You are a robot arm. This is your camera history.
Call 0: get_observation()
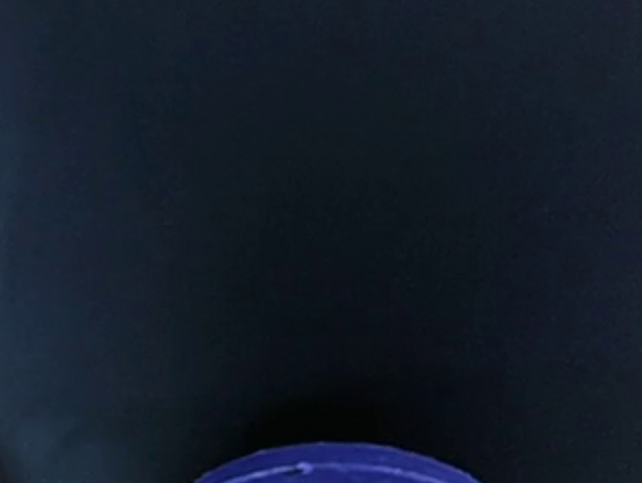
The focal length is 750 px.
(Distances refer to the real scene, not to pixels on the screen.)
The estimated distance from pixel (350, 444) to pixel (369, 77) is 37 millimetres.
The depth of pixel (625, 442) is 94 millimetres.
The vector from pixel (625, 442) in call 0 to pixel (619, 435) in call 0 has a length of 2 millimetres.
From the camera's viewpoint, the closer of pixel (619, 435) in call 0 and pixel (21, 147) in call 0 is pixel (21, 147) in call 0.
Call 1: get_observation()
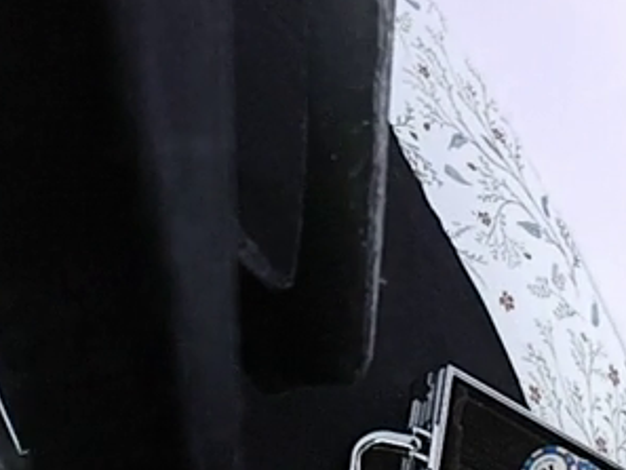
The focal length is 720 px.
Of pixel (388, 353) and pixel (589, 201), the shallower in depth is pixel (388, 353).
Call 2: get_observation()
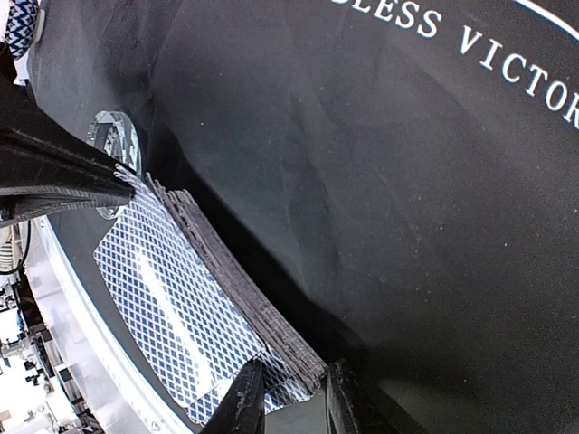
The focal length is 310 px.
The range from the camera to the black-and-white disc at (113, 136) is 138 millimetres.
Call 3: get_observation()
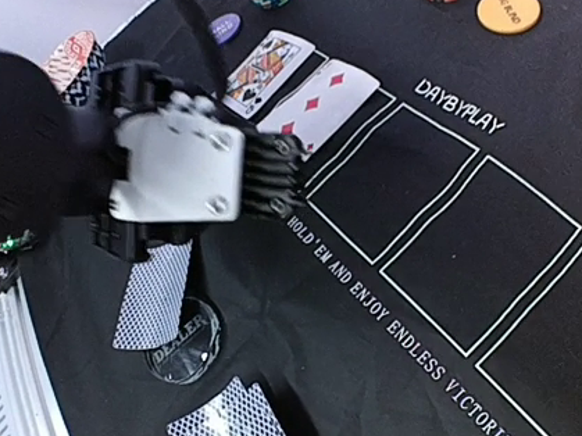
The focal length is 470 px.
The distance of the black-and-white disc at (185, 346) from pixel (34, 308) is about 199 millimetres.
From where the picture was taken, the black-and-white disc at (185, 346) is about 298 millimetres away.
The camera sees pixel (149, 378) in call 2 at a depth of 181 millimetres.
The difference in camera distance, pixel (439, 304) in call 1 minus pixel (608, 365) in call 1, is -103 millimetres.
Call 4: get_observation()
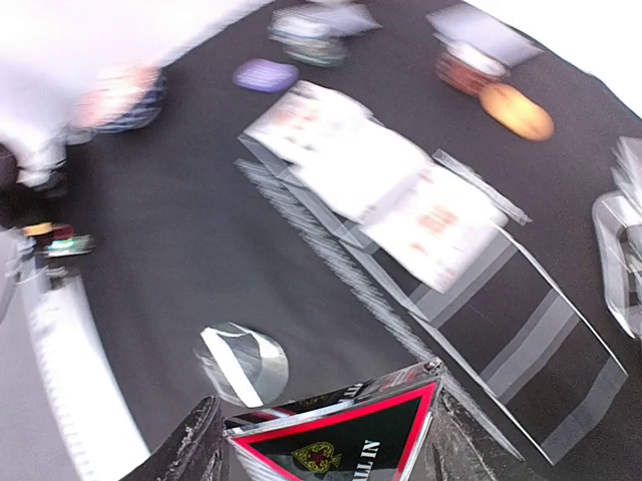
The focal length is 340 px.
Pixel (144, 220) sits 322 millimetres from the camera.
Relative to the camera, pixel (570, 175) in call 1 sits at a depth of 625 millimetres.
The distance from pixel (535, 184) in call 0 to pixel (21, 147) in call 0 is 54 millimetres.
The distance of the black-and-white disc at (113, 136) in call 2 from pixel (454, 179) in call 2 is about 153 millimetres.
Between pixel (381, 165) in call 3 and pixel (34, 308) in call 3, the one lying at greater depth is pixel (34, 308) in call 3.
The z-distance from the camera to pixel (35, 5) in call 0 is 65 millimetres.
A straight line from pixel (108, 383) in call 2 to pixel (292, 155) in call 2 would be 348 millimetres long.
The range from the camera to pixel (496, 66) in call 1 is 655 millimetres.
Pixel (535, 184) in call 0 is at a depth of 76 millimetres.
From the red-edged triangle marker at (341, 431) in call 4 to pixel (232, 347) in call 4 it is 186 millimetres.
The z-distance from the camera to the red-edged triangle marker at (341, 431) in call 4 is 85 millimetres.
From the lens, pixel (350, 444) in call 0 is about 75 millimetres away.
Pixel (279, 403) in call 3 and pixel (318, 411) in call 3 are 25 millimetres apart.
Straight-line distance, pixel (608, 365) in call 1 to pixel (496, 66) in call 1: 291 millimetres.
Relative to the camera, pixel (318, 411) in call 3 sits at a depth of 244 millimetres.
